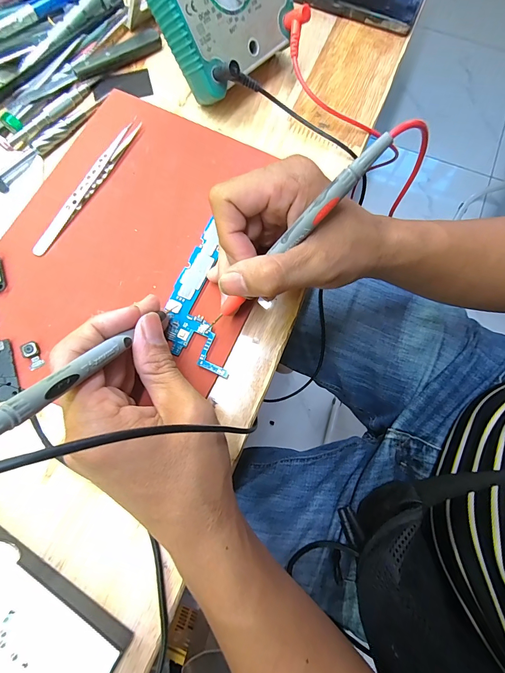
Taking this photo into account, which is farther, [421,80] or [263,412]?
[421,80]

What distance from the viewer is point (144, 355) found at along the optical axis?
0.172 m

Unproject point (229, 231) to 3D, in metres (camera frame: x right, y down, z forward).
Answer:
(-0.013, -0.057, 0.175)

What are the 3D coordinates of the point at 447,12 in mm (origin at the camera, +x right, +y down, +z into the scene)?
(839, -1392, 1371)

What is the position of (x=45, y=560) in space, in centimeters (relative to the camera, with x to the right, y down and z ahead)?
(-13.0, 14.0, 20.0)

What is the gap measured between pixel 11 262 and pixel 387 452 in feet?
1.285

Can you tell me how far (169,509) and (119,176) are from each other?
245 millimetres

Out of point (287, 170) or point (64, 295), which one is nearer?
point (287, 170)

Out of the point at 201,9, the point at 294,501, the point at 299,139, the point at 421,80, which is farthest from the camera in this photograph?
the point at 421,80

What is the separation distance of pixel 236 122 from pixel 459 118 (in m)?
1.433

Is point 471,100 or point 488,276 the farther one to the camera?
point 471,100

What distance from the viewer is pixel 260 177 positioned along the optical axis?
0.547 feet

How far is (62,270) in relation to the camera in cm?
23.7

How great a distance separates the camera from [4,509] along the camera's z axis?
0.212 meters

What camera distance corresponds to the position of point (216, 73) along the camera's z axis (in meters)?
0.247

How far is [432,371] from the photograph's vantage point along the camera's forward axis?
14.29 inches

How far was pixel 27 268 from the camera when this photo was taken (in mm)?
237

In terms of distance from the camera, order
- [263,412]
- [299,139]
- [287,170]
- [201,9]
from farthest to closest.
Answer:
[263,412] → [299,139] → [201,9] → [287,170]

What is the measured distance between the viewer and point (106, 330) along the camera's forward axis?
0.166 m

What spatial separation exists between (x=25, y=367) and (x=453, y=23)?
203.5 cm

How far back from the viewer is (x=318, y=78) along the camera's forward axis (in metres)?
0.294

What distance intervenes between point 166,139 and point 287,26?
136mm

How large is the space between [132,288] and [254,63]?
0.697 feet
